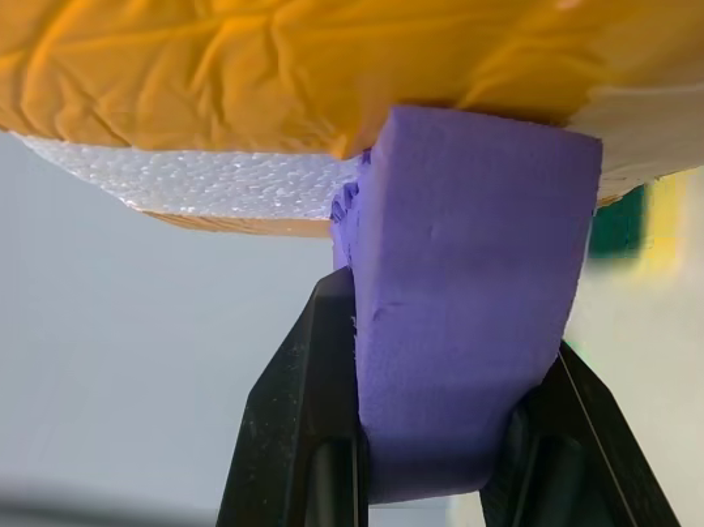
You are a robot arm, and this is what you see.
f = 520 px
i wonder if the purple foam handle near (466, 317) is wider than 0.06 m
No.

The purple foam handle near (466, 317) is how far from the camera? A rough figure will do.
0.06 m.

